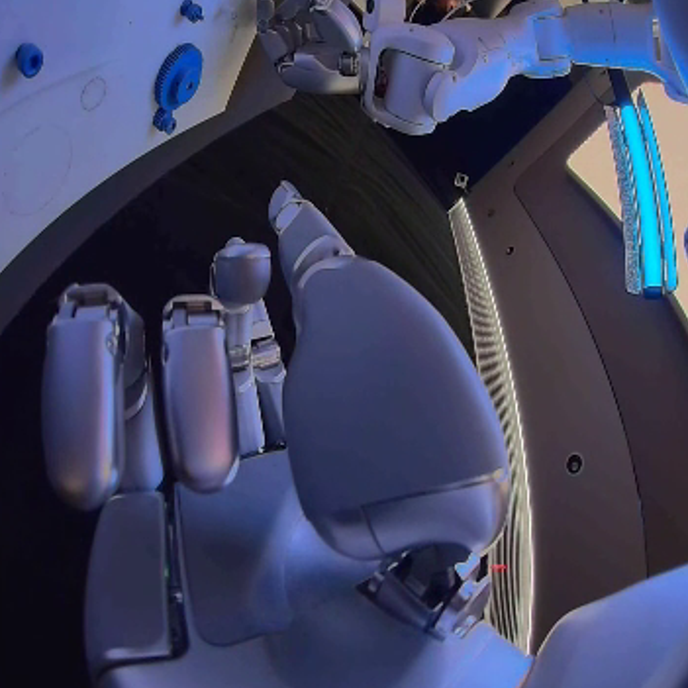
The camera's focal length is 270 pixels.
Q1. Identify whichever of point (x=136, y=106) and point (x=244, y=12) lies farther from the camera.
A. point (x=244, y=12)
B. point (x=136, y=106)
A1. A

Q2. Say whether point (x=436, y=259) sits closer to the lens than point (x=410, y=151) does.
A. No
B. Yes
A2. B

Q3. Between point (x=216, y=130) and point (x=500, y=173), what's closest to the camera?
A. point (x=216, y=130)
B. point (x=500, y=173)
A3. A

